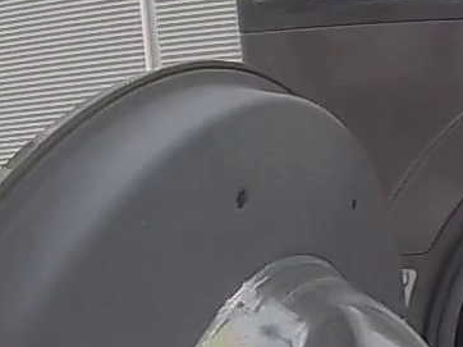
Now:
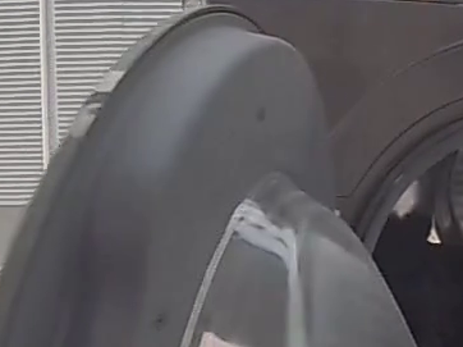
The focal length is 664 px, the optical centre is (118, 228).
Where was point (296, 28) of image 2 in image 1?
[346, 65]
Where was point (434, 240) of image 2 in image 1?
out of view
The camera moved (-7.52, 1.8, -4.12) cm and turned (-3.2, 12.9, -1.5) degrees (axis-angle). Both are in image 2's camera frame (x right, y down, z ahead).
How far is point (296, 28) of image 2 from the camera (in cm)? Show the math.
In image 1: (346, 65)
Lens distortion: too large to triangulate
Depth by eye ≈ 51.5 cm
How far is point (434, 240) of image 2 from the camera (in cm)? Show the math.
In image 1: out of view, so can't triangulate
Depth by eye ≈ 74.3 cm
